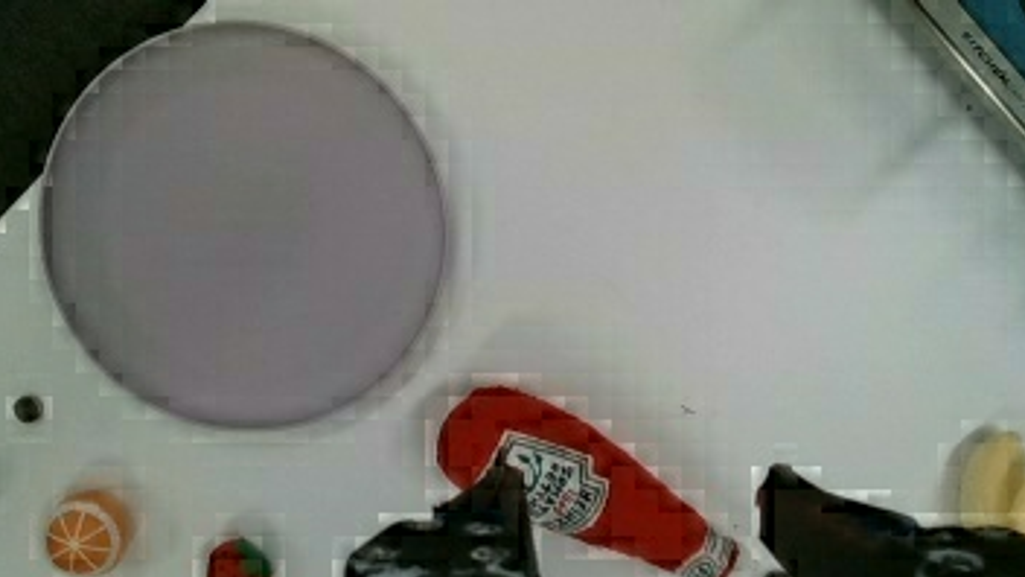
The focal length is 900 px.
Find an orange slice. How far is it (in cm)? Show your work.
Pixel: (88, 526)
Edge pixels: (88, 493), (88, 575)
Size in pixels = 575 - 493 = 82 px
True size ≈ 4.8 cm
Depth = focal length · true size / size in pixels = 900 · 4.8 / 82 = 52.7 cm
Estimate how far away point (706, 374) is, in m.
0.560
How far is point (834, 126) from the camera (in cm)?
56.4
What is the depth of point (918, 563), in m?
0.125
